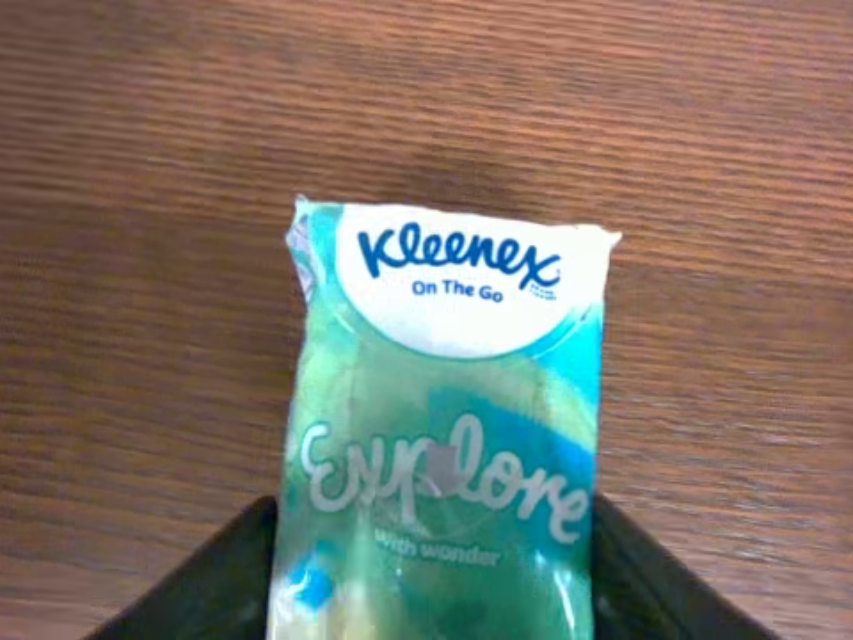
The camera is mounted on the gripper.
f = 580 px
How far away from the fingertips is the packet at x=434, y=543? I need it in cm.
1.6cm.
